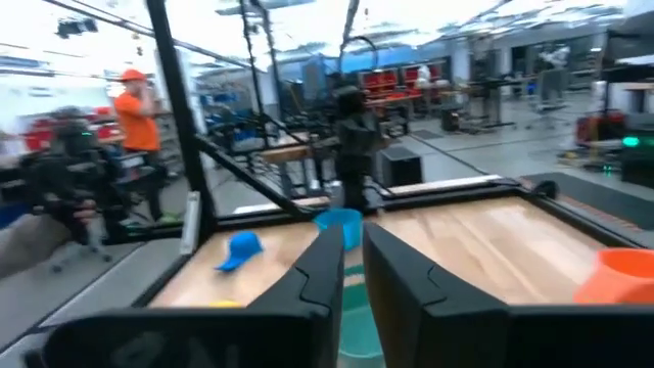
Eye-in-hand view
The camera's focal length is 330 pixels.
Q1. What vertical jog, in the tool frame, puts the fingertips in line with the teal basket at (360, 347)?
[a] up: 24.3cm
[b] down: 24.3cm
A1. [b] down: 24.3cm

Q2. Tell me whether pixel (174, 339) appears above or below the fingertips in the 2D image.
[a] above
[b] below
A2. [b] below

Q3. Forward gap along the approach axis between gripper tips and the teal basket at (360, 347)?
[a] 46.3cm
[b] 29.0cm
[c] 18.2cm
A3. [c] 18.2cm

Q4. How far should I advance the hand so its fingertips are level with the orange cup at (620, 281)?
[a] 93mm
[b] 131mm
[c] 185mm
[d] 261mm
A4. [c] 185mm

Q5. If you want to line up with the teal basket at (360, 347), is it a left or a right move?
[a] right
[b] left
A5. [a] right

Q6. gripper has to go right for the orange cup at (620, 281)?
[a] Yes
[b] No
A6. [a] Yes

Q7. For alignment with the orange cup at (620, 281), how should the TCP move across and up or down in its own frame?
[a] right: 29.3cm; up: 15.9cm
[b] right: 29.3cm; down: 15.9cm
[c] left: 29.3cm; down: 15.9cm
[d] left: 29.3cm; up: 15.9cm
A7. [b] right: 29.3cm; down: 15.9cm

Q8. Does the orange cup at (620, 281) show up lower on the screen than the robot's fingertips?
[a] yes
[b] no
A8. [a] yes

